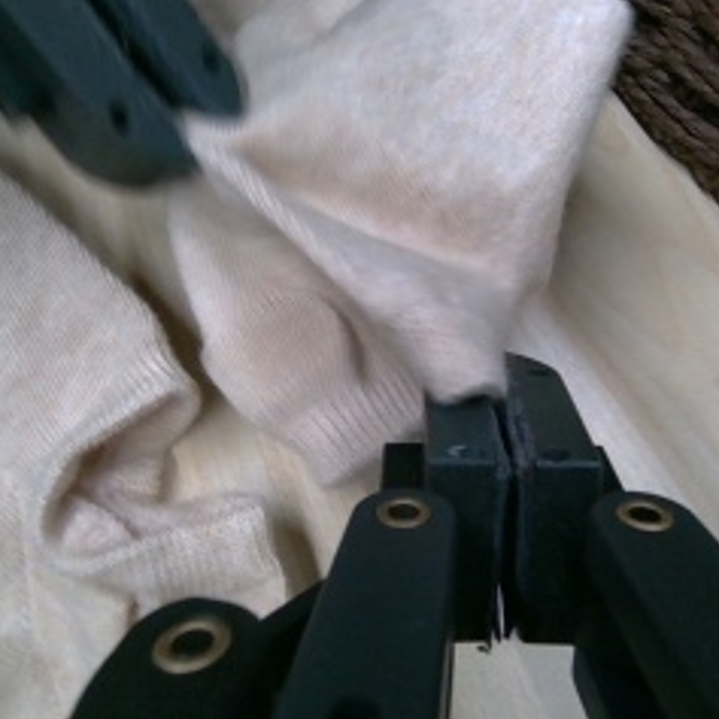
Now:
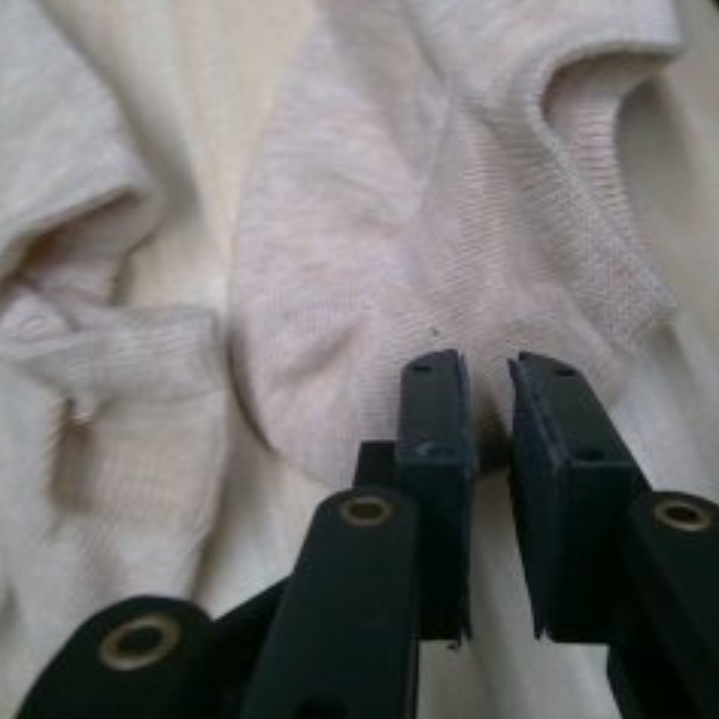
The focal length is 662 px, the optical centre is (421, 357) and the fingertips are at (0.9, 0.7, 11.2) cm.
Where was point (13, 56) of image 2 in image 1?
[56, 284]
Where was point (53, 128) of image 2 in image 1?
[96, 344]
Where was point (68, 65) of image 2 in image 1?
[106, 287]
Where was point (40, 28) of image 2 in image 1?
[80, 258]
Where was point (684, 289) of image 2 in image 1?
[685, 409]
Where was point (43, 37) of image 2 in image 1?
[83, 265]
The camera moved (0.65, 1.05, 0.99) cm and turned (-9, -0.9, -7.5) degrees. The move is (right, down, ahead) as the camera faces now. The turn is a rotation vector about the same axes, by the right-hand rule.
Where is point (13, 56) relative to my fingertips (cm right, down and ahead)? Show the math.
Match in image 1: (56, 284)
Lens distortion: small
With the camera's turn undone = (56, 284) rotated by (9, 0.9, 7.5) degrees = (76, 129)
Parallax in y = 129 - 56 = 73 px
Pixels from centre = 129 - 357 = -228 px
Depth = (focal length * move down - pixels from centre * move ahead) / parallax = (662 * 1.05 - (-228) * 0.99) / 73 = (695.1 - (-225.72)) / 73 = 920.82 / 73 = 12.6 cm
Right of the camera = (x - centre x) * depth / focal length = (13 - 421) * 12.6 / 662 = -7.8 cm
Down from the camera = (y - centre y) * depth / focal length = (56 - 357) * 12.6 / 662 = -5.7 cm
Offset = (right, down, depth) - fingertips = (-7.8, -5.7, 12.6) - (0.9, 0.7, 11.2) = (-8.7, -6.4, 1.4) cm
Is that point where the fingertips would close? no
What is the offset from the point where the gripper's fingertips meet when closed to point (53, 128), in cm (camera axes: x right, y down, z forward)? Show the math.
Match in image 1: (96, 344)
Lens distortion: small
With the camera's turn undone = (96, 344) rotated by (9, 0.9, 7.5) degrees = (114, 197)
Parallax in y = 197 - 128 = 69 px
Pixels from centre = 197 - 357 = -160 px
Depth = (focal length * move down - pixels from centre * move ahead) / parallax = (662 * 1.05 - (-160) * 0.99) / 69 = (695.1 - (-158.4)) / 69 = 853.5 / 69 = 12.4 cm
Right of the camera = (x - centre x) * depth / focal length = (53 - 421) * 12.4 / 662 = -6.9 cm
Down from the camera = (y - centre y) * depth / focal length = (128 - 357) * 12.4 / 662 = -4.3 cm
Offset = (right, down, depth) - fingertips = (-6.9, -4.3, 12.4) - (0.9, 0.7, 11.2) = (-7.8, -5.0, 1.2) cm
Is that point where the fingertips would close? no
